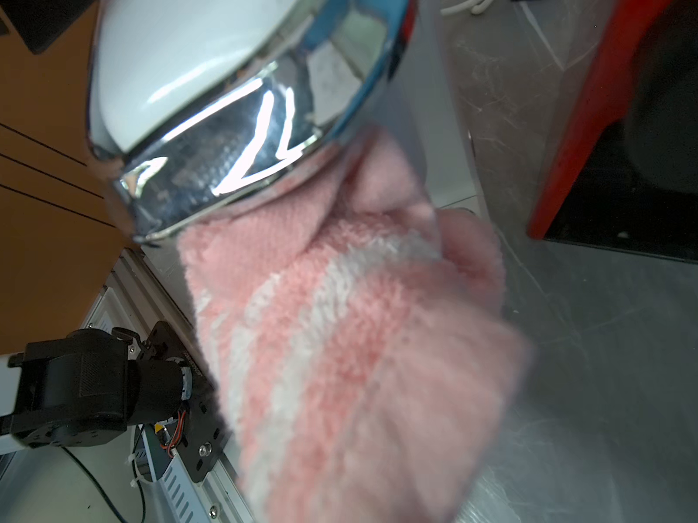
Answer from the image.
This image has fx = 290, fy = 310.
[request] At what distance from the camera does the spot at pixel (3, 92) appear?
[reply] About 356 millimetres from the camera.
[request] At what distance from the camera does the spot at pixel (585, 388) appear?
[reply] About 195 millimetres from the camera.
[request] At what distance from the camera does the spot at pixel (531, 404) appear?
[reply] About 205 millimetres from the camera.
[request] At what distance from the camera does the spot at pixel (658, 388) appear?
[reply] About 181 millimetres from the camera.
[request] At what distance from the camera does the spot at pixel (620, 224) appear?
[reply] About 207 millimetres from the camera.
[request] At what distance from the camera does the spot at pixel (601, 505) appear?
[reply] About 179 millimetres from the camera.
